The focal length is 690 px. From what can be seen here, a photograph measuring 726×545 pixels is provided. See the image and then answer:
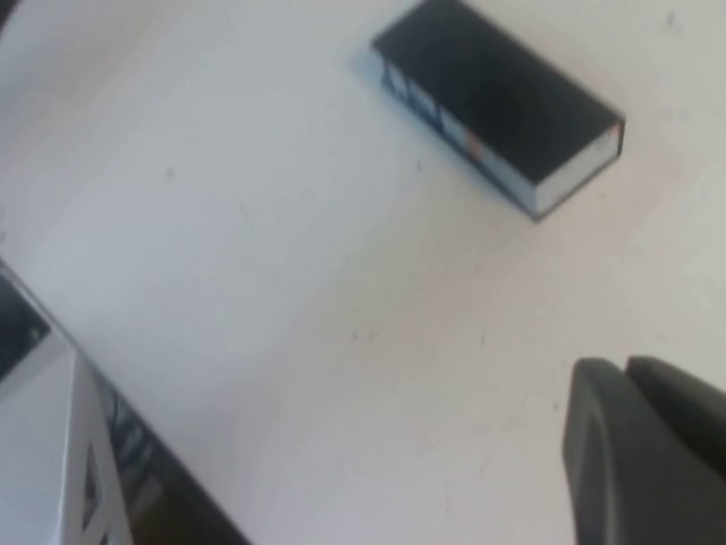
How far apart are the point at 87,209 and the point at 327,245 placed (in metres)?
0.191

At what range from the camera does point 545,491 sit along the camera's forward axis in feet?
1.173

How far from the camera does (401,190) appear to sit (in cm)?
46.0

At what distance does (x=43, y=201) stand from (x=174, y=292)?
0.487 ft

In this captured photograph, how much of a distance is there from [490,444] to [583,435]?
0.897 ft

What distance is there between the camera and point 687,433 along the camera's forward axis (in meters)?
0.084

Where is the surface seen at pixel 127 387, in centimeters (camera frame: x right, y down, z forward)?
(-14.9, 6.4, 44.2)

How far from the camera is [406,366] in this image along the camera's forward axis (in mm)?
404

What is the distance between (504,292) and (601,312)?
0.055 meters

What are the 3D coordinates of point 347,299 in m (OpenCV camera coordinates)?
(-0.008, 0.008, 0.435)

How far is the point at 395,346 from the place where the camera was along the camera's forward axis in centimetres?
41.1

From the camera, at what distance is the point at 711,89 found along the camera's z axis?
434 millimetres

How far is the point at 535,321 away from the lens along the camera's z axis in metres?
0.398

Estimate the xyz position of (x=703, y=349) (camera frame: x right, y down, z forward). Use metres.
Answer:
(0.186, 0.034, 0.377)

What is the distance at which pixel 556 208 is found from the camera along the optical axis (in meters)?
0.421

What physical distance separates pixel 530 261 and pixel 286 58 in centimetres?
26.4

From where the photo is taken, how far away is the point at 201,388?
0.430 m

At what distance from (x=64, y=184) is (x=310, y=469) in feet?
1.005
